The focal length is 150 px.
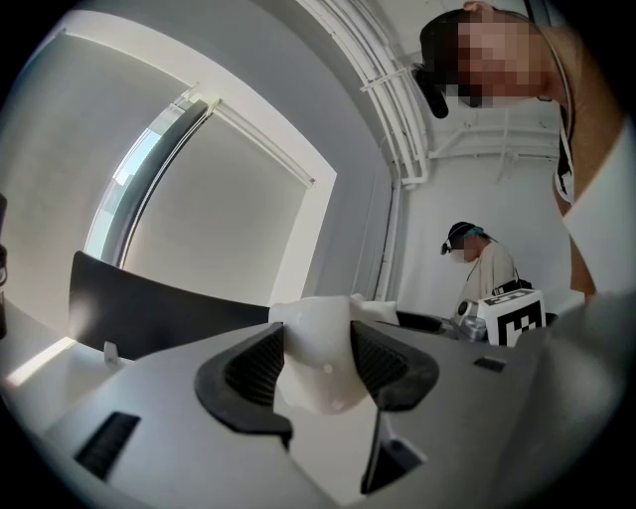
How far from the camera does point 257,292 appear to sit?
2.453 ft

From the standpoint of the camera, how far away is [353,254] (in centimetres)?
108.5

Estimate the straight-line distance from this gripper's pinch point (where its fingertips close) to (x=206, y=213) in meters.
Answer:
0.679

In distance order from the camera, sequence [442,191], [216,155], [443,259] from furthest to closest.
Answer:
[442,191]
[443,259]
[216,155]

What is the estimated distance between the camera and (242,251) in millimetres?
676

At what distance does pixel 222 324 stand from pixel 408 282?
6.534 ft

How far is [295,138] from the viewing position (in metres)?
0.663

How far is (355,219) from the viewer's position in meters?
1.080

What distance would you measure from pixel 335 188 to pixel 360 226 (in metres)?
0.416

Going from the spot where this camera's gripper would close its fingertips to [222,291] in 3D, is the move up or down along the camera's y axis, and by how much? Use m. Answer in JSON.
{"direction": "down", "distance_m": 0.124}

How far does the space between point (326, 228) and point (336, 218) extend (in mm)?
138

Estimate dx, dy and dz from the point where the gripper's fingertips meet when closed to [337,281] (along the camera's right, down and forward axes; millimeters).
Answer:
(124, 132, 837)

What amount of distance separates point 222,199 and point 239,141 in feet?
1.046

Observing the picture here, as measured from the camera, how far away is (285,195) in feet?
2.737

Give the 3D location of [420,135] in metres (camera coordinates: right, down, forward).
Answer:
(1.156, -1.308, 1.208)

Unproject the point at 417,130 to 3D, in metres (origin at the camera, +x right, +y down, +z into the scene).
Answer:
(1.070, -1.299, 1.140)

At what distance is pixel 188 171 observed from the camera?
0.458 metres

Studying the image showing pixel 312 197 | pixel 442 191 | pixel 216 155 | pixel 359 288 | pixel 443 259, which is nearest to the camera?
pixel 216 155

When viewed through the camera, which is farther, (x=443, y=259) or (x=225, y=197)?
(x=443, y=259)

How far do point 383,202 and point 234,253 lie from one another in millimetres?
1568

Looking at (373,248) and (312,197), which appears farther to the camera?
(373,248)

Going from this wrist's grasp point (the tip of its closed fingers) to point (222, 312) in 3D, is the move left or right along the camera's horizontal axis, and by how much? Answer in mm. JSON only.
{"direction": "left", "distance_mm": 279}

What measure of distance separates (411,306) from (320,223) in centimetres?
162.3

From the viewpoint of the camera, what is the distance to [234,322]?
0.396m

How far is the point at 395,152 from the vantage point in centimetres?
151.3

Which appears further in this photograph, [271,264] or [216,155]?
[271,264]

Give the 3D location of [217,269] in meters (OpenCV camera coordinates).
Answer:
(-0.442, 0.075, 0.591)
